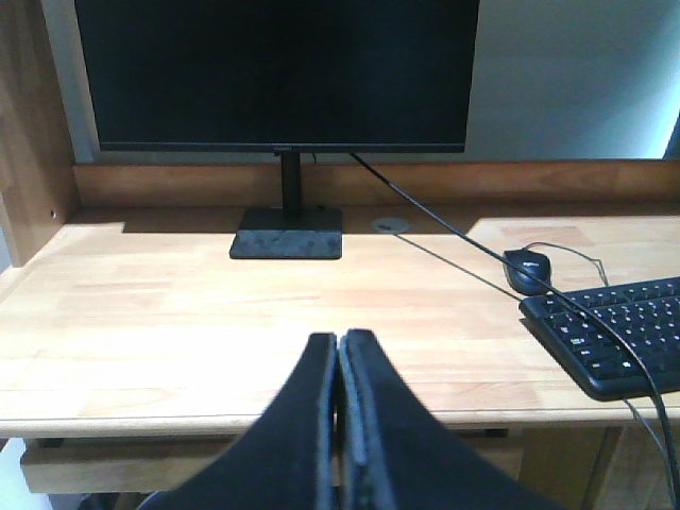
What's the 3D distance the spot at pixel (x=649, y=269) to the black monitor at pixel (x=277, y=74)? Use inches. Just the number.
24.3

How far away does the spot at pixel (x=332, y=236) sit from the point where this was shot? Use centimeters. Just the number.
86.4

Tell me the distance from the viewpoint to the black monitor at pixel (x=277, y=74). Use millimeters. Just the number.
740

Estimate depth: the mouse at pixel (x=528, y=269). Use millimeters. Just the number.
734

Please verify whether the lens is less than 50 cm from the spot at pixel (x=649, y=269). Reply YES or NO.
NO

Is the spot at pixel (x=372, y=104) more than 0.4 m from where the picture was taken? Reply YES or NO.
YES

